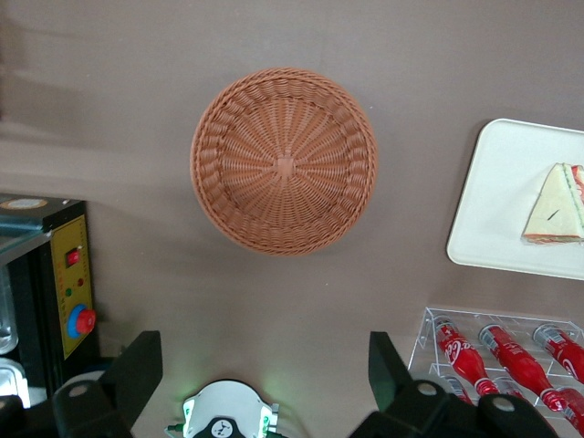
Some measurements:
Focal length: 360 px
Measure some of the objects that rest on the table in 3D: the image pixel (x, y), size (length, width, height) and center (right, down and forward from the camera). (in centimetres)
1. round wicker basket: [283, 161], [28.3, 28.1, 5.5], [-1.3, -8.8, 58.2] cm

